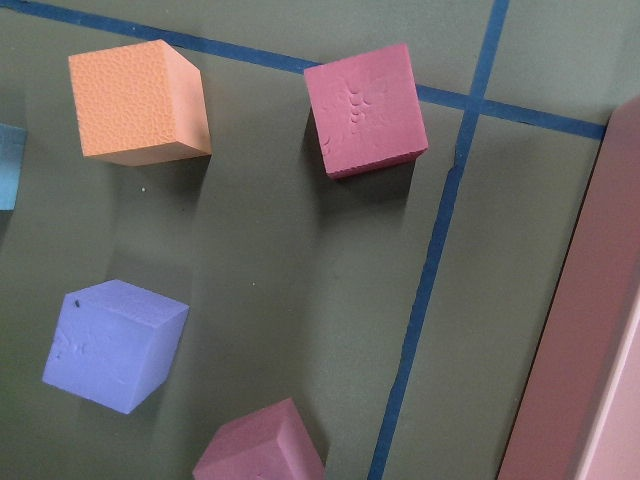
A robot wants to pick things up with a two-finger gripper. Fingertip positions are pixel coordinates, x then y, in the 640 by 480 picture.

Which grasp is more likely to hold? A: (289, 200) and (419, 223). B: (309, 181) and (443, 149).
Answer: B

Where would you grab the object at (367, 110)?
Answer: [[302, 135], [429, 103]]

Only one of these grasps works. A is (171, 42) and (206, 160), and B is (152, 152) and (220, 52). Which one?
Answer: A

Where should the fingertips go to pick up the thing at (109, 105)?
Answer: [[123, 173], [175, 45]]

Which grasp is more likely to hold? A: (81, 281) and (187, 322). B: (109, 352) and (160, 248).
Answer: A

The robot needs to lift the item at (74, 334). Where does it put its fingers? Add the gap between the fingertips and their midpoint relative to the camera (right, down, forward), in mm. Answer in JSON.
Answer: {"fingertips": [[145, 406], [160, 292]], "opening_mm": 81, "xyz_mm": [-114, 76, 314]}

